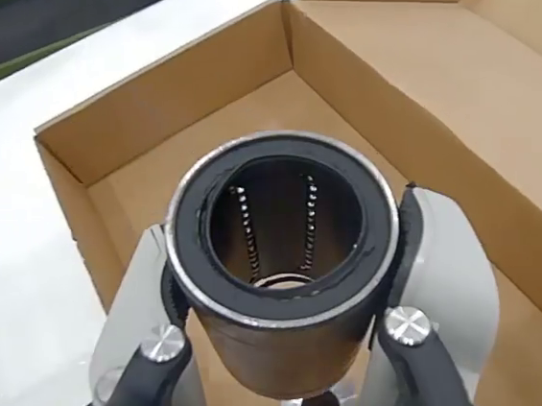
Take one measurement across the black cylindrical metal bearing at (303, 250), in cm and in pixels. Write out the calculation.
Actual size ≈ 5.2 cm
Opposite edges: (195, 312), (395, 199)
Size in pixels = √((395 − 195)² + (312 − 199)²) = 230 px
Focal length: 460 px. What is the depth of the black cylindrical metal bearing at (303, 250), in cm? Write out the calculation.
Distance from the camera = focal length × actual size / size in pixels = 460 × 5.2 / 230 = 10.4 cm
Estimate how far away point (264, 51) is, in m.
0.374
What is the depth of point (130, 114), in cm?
34.8
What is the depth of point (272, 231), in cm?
13.6
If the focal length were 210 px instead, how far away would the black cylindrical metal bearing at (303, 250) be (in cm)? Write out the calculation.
Distance from the camera = focal length × actual size / size in pixels = 210 × 5.2 / 230 = 4.7 cm
